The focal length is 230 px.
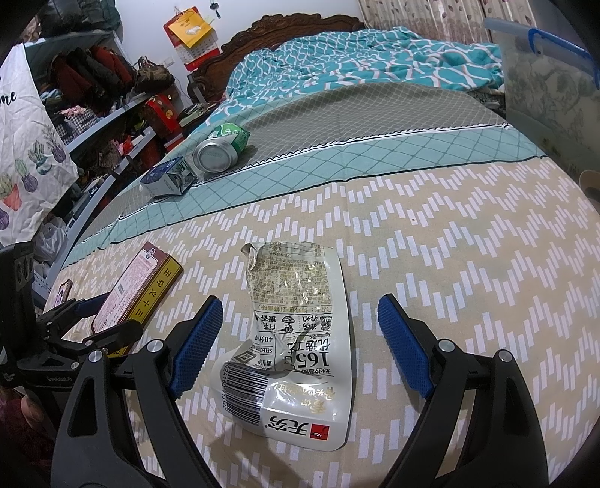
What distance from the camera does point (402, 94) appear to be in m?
0.330

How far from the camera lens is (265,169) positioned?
0.281m

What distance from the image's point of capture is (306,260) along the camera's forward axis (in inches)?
5.74

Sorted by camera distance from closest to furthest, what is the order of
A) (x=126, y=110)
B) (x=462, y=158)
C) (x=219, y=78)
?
(x=462, y=158), (x=126, y=110), (x=219, y=78)

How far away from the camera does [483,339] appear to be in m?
0.086

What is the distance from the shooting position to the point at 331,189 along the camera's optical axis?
0.206 metres

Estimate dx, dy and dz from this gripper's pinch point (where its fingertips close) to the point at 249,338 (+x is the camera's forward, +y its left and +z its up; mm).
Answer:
(2, 31, -22)

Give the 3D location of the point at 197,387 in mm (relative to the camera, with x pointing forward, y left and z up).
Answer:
(120, 67, -95)

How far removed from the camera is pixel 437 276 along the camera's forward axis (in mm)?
120

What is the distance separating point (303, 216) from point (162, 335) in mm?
158

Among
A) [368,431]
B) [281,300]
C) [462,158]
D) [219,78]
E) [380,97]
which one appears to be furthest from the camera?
[219,78]

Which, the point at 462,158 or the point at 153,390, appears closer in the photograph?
the point at 153,390

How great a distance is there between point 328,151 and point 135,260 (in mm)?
250

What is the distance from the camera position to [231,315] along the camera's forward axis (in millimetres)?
151

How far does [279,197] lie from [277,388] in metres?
0.171

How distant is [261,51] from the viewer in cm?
152.0

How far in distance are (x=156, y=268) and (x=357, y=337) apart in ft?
0.575

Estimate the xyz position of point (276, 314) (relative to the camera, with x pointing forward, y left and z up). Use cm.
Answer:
(12.3, 1.2, -4.0)

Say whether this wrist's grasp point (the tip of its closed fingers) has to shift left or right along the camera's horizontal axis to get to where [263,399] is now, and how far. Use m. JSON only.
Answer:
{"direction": "left", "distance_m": 0.020}

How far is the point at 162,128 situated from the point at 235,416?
224.5cm

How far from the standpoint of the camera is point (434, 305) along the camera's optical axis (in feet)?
0.361

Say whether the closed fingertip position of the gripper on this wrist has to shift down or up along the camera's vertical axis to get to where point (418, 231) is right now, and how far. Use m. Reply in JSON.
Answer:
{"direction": "up", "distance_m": 0.044}

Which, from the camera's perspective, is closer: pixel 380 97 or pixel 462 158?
pixel 462 158

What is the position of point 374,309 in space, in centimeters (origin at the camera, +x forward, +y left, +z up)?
(12.2, -4.3, -3.7)

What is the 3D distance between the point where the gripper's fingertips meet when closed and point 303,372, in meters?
0.038

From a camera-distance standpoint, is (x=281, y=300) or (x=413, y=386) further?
(x=281, y=300)

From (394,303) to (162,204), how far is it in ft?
1.234
